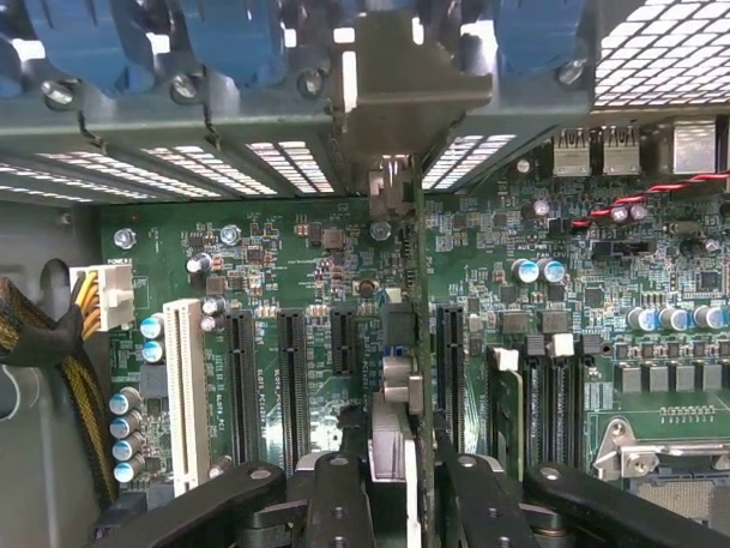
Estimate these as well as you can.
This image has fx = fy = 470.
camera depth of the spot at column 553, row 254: 18cm
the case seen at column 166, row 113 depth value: 8cm
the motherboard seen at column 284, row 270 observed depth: 19cm
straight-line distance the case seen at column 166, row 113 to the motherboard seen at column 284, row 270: 11cm
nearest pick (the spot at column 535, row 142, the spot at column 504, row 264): The spot at column 535, row 142
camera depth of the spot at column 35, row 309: 14cm
